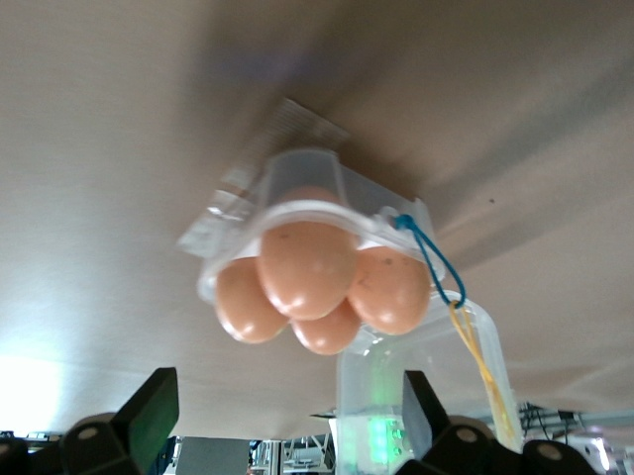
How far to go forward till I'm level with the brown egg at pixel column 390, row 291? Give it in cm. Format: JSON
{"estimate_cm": 1.3}

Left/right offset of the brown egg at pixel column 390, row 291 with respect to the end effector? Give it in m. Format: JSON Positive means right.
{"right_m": 0.043}

